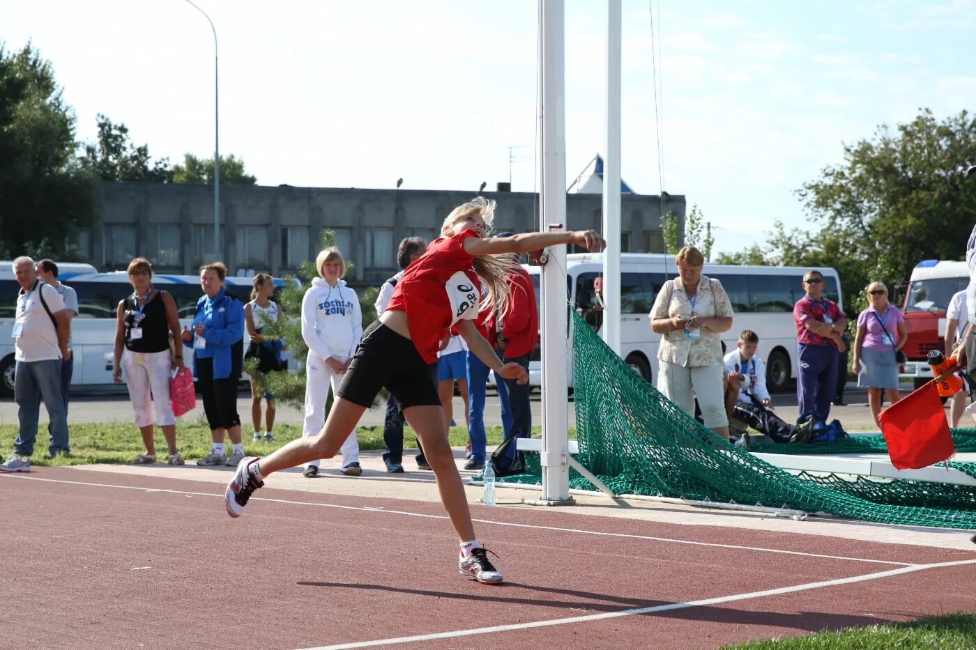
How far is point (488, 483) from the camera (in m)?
9.273
